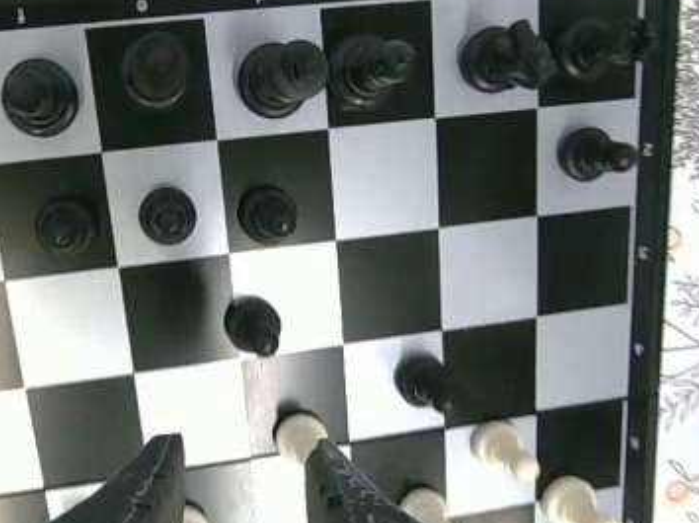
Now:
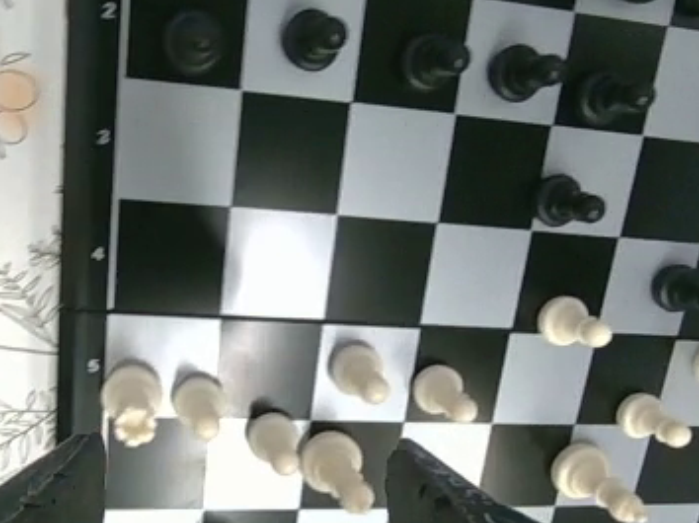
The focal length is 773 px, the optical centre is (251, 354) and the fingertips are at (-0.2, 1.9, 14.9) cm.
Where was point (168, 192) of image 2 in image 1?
out of view
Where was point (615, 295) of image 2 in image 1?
[357, 401]
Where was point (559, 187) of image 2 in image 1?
[253, 311]
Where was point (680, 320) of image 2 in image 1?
[443, 410]
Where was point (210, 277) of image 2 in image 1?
out of view
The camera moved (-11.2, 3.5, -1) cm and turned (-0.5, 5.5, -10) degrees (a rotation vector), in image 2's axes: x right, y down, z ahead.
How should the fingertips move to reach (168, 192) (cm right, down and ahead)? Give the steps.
Match in image 1: out of view, so can't triangulate
Estimated depth ≈ 21.5 cm
Right of the camera = (x - centre x) · depth / focal length = (168 - 251) · 21.5 / 773 = -2.3 cm
Down from the camera = (y - centre y) · depth / focal length = (192 - 354) · 21.5 / 773 = -4.5 cm
Offset = (right, down, depth) - fingertips = (-2.3, -4.5, 21.5) - (-0.2, 1.9, 14.9) = (-2.1, -6.4, 6.6) cm
Between the fingers? no
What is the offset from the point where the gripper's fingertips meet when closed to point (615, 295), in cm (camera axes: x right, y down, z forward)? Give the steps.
Match in image 1: (357, 401)
Lens distortion: small
Without the rotation = (357, 401) rotated by (0.5, -5.5, 10) degrees = (273, 405)
Parallax in x = 273 - 615 = -342 px
Pixels from centre = 273 - 251 = 22 px
Depth = (focal length · move right - pixels from centre · move ahead) / parallax = (773 · (-11.2) - 22 · (-1)) / (-342) = (-8657.6 - (-22)) / (-342) = -8635.6 / (-342) = 25.3 cm
Right of the camera = (x - centre x) · depth / focal length = (615 - 251) · 25.3 / 773 = 11.9 cm
Down from the camera = (y - centre y) · depth / focal length = (295 - 354) · 25.3 / 773 = -1.9 cm
Offset = (right, down, depth) - fingertips = (11.9, -1.9, 25.3) - (-0.2, 1.9, 14.9) = (12.1, -3.8, 10.4) cm
Between the fingers? no
